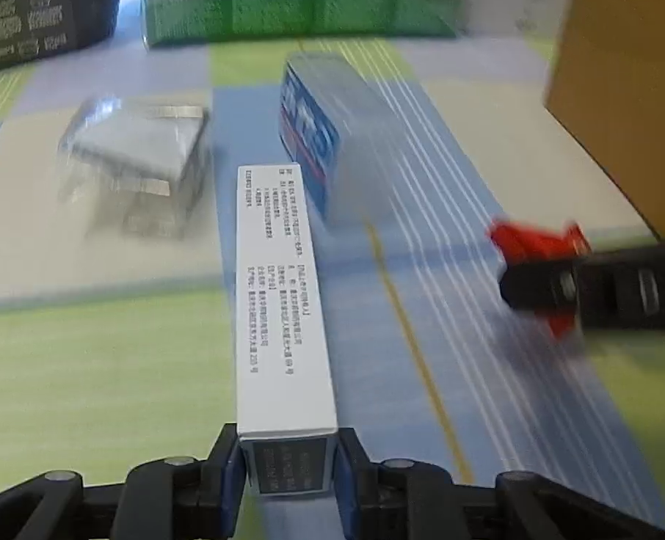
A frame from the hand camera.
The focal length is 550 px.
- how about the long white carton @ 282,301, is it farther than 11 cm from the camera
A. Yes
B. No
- A. Yes
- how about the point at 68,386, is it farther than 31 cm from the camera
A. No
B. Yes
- A. No
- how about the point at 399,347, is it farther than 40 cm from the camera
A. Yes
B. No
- B. No
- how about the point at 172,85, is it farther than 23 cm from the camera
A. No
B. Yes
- B. Yes
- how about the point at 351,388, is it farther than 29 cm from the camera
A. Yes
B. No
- B. No
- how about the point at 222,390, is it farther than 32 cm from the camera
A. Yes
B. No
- B. No
